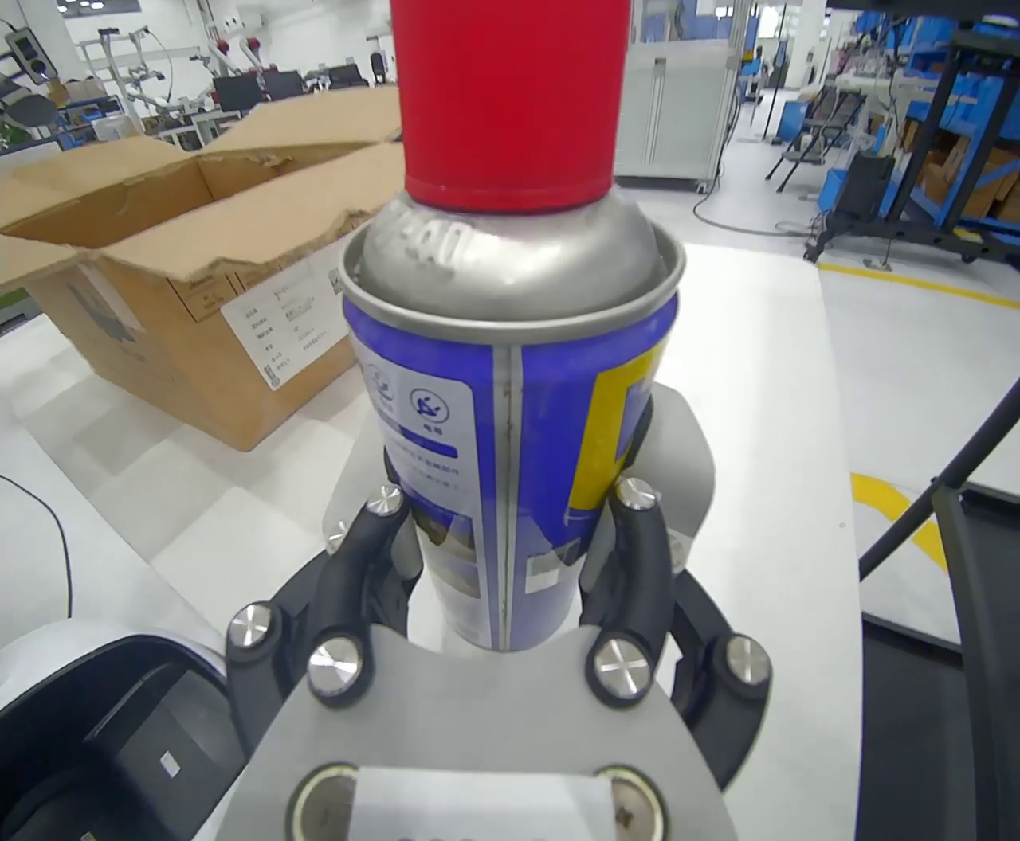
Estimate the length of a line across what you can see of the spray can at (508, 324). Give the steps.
Real size: about 5.6 cm
Edge pixels: (350, 324), (672, 324)
Apparent size = 672 - 350 = 322 px
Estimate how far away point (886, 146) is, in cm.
181.4
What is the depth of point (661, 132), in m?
2.55
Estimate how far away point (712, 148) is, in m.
2.47
